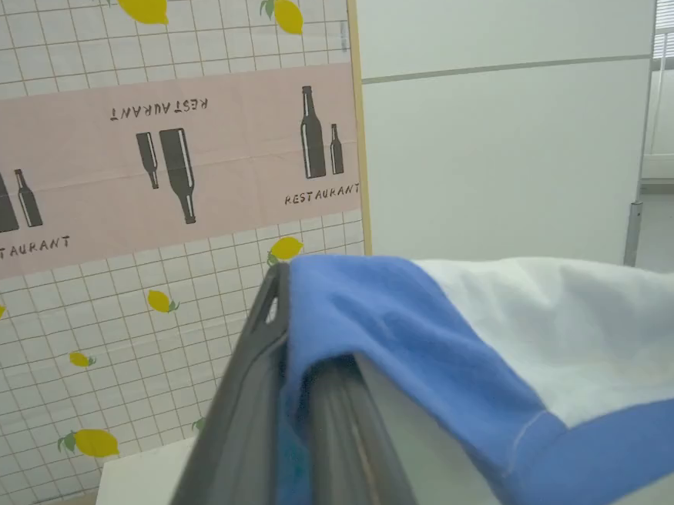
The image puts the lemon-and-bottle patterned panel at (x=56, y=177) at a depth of 60.8 cm.
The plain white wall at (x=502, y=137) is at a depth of 122.6 cm.
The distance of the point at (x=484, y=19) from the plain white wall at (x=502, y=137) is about 33.4 cm.
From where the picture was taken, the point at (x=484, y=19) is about 109.4 cm away.
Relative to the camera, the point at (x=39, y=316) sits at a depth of 65.8 cm.
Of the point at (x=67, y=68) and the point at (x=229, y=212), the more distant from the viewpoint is the point at (x=229, y=212).
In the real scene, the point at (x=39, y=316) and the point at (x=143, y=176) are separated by 34.6 cm, point to point.
